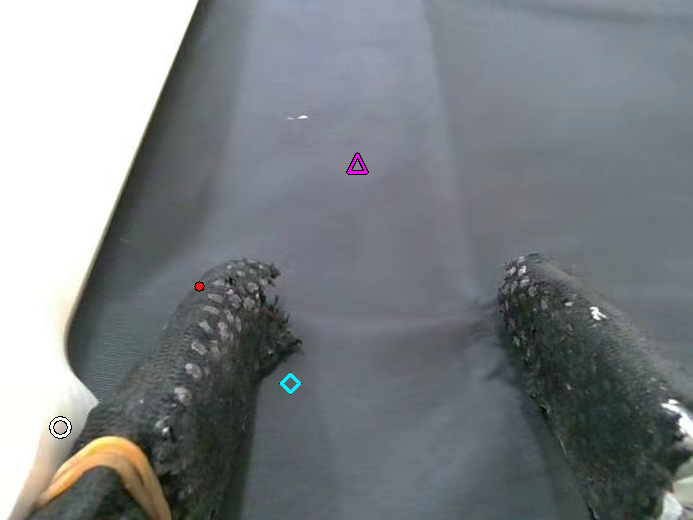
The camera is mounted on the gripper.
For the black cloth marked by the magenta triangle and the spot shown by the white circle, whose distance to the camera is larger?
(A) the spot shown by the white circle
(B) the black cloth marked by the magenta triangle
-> (B)
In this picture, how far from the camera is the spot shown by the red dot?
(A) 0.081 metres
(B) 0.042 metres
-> (A)
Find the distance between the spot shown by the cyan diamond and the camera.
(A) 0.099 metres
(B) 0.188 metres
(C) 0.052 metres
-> (A)
